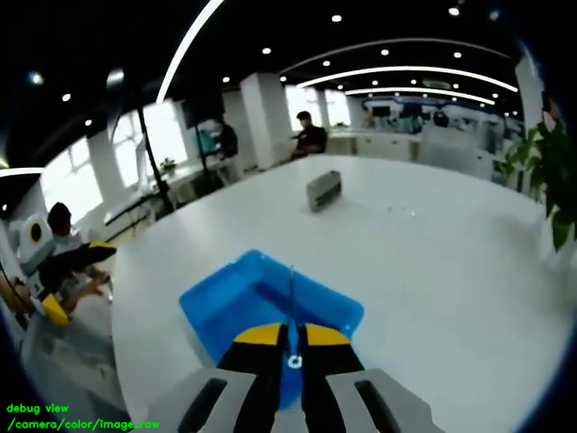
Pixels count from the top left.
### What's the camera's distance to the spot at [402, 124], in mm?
About 3701 millimeters

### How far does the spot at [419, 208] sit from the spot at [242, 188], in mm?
About 614 millimeters

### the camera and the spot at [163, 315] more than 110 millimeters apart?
Yep

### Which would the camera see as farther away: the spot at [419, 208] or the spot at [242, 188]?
The spot at [242, 188]

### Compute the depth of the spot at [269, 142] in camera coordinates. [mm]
About 3614 millimeters

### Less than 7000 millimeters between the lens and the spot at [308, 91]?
Yep

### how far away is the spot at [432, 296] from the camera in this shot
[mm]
About 185 millimeters

